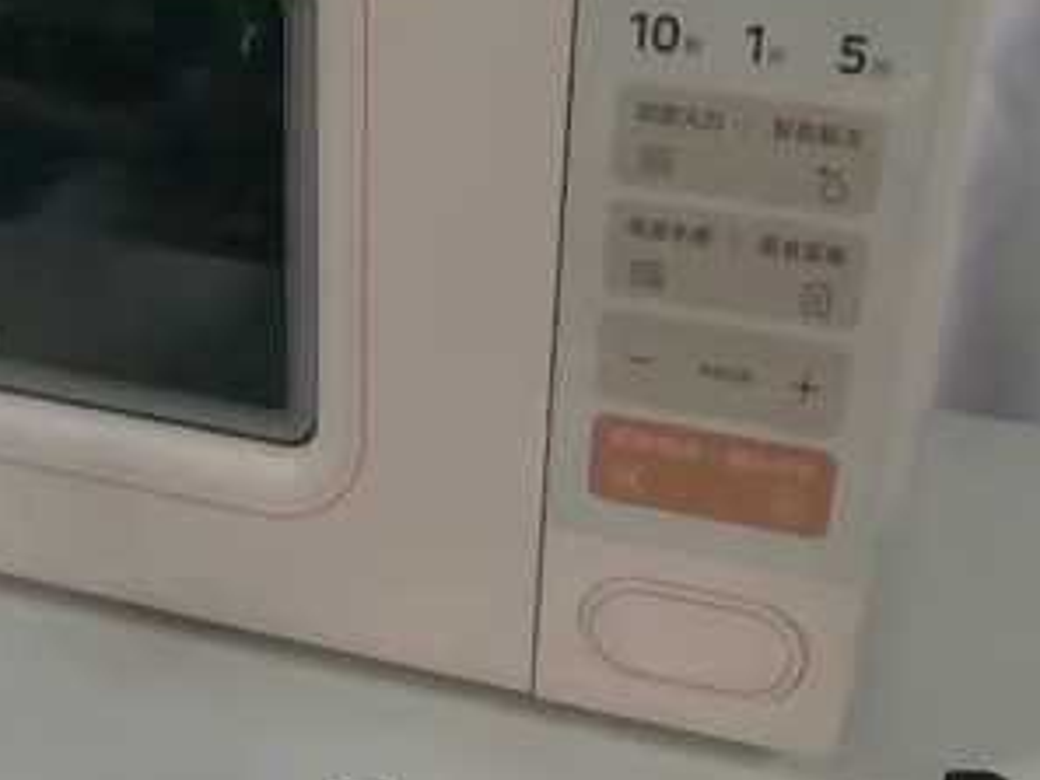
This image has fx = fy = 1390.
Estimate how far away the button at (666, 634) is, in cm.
35.2
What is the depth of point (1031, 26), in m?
0.623
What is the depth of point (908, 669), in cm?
42.0
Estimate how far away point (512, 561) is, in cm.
35.7
